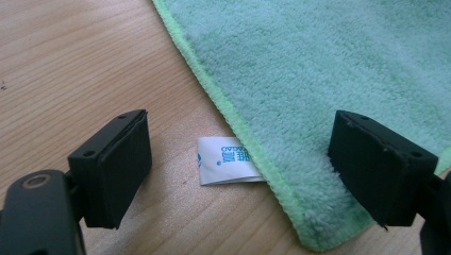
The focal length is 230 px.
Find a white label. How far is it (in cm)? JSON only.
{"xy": [226, 165], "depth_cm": 9.2}
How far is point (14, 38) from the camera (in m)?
0.13
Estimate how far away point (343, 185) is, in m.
0.09
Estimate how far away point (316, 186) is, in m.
0.09
